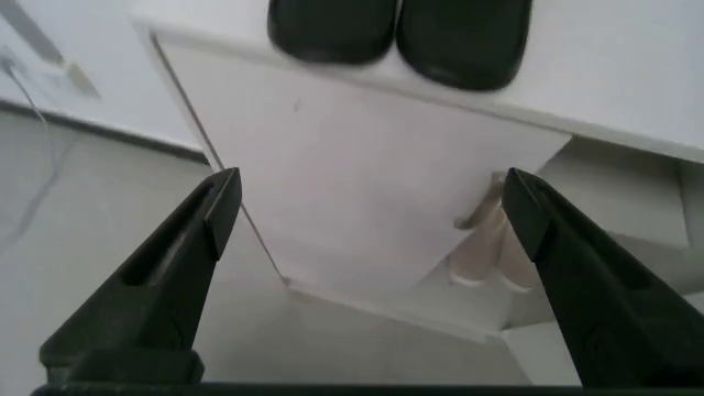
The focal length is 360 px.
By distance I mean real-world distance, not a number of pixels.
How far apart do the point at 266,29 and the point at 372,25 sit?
0.07 m

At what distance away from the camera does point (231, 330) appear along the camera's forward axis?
0.93 metres

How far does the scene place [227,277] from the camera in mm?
986

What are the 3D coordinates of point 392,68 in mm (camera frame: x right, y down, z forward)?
(27, -86, 238)

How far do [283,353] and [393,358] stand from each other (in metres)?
0.28

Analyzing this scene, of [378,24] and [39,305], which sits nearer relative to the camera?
[378,24]

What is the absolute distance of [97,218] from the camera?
106.5 cm

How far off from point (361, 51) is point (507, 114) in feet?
0.35

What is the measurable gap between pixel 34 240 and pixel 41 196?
142 millimetres

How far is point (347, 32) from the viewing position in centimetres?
23.1

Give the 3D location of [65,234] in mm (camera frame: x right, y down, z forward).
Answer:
(-845, 110, 1052)

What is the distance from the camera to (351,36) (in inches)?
9.05

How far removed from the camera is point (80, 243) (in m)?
1.04

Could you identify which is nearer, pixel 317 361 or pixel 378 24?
pixel 378 24

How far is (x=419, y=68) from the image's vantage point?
0.759 feet

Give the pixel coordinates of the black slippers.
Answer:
(402,26)

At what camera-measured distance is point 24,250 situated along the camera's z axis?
1.04 metres
